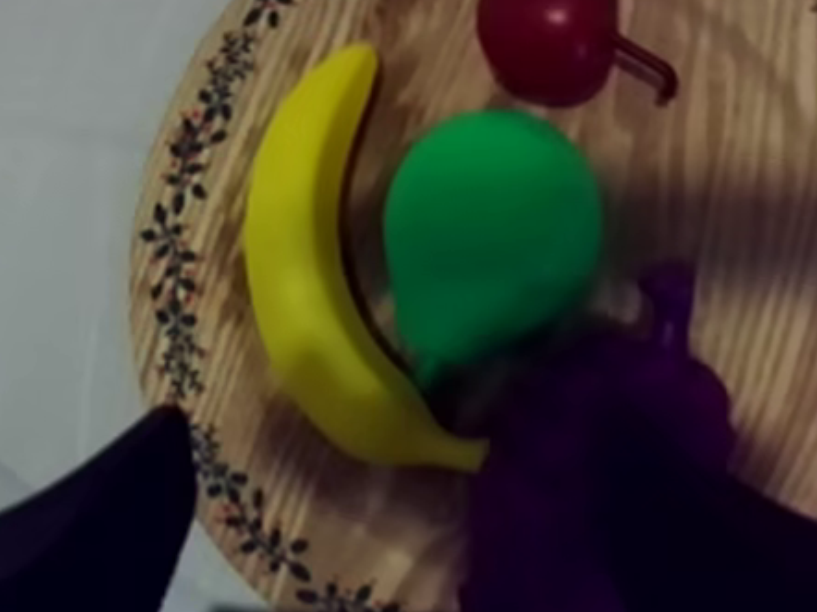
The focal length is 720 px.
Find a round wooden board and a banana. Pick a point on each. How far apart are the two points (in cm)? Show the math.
Round wooden board: pixel (786, 180), depth: about 21.3 cm
Banana: pixel (342, 379), depth: about 22.7 cm
Difference across the image: about 15.8 cm
Depth difference = 22.7 - 21.3 = 1.4 cm
Total distance = sqrt(difference across the image^2 + depth difference^2) = sqrt(15.8^2 + 1.4^2) = 15.9 cm
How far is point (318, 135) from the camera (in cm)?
24.1
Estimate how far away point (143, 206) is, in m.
0.283
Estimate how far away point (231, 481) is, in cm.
26.0
